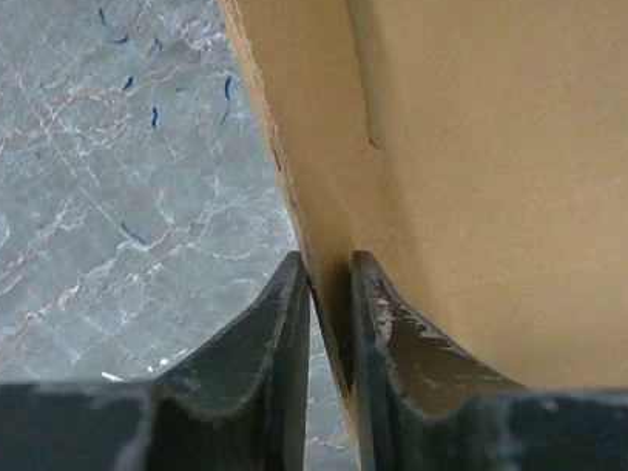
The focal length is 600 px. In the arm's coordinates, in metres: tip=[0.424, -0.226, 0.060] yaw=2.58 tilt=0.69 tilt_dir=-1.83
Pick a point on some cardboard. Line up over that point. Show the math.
Cardboard: at (525, 39)
Going straight down, the gripper lands at: (355, 220)
Offset right in the picture ≈ 0.047 m
Offset up in the picture ≈ 0.053 m
Picture right, in the arm's axes = (cos(yaw), sin(yaw)) = (cos(2.58), sin(2.58)) = (-0.846, 0.533)
Picture up, in the arm's axes = (-sin(yaw), cos(yaw)) = (-0.533, -0.846)
Move = offset right × picture right + offset up × picture up = 0.047 × (-0.846, 0.533) + 0.053 × (-0.533, -0.846) = (-0.068, -0.020) m
Goal = tip + move = (0.424, -0.226) + (-0.068, -0.020) = (0.356, -0.246) m
Length of the move = √((-0.068)² + (-0.020)²) = 0.071 m
Lined up before the move (within 0.02 m)? 0.071 ≥ 0.02, so no
